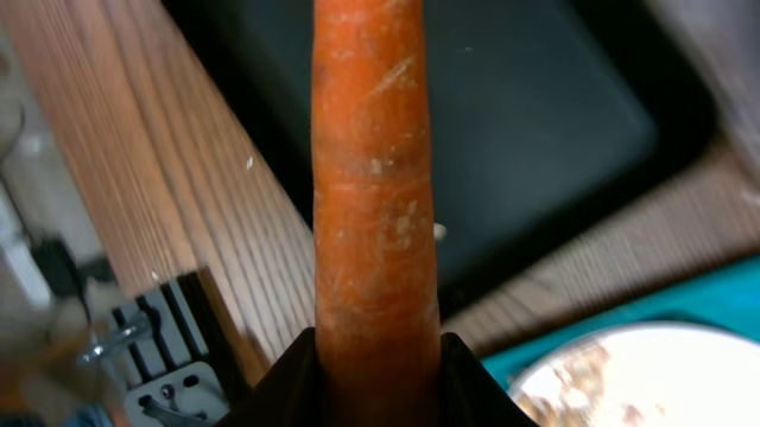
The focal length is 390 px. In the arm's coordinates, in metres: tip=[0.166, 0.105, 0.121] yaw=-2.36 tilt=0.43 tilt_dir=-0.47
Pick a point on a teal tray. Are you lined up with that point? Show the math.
Teal tray: at (714, 301)
Where the gripper would land: (377, 350)
Error right in the picture ≈ 0.156 m
Error up in the picture ≈ -0.014 m (as if seen from straight overhead; perspective puts the point's pixel above the landing spot)
Picture right, in the arm's axes = (cos(yaw), sin(yaw)) = (cos(-2.36), sin(-2.36)) = (-0.710, -0.704)
Picture up, in the arm's axes = (-sin(yaw), cos(yaw)) = (0.704, -0.710)
Move = error right * picture right + error up * picture up = 0.156 * (-0.710, -0.704) + (-0.014) * (0.704, -0.710) = (-0.121, -0.100) m
Goal = tip + move = (0.166, 0.105) + (-0.121, -0.100) = (0.045, 0.005) m
Length of the move = sqrt((-0.121)^2 + (-0.100)^2) = 0.157 m
Lined up (within 0.02 m)? 0.157 >= 0.02, so no
